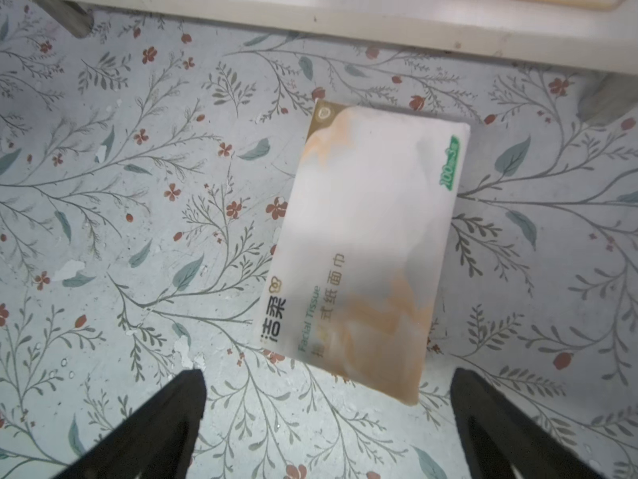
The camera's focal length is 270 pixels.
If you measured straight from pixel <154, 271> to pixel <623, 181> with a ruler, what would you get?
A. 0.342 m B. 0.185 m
A. 0.342 m
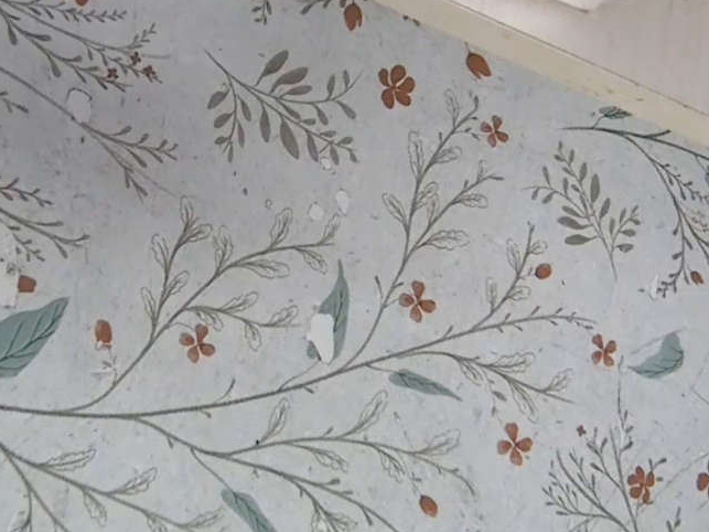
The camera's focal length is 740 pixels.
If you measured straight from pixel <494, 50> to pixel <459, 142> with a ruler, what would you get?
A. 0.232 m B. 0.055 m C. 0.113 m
B. 0.055 m
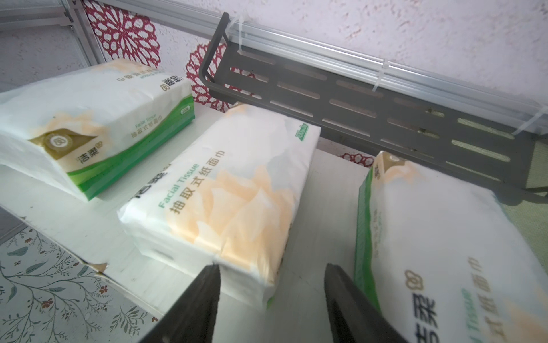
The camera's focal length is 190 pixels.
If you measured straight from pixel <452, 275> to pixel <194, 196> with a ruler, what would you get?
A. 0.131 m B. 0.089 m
A. 0.131 m
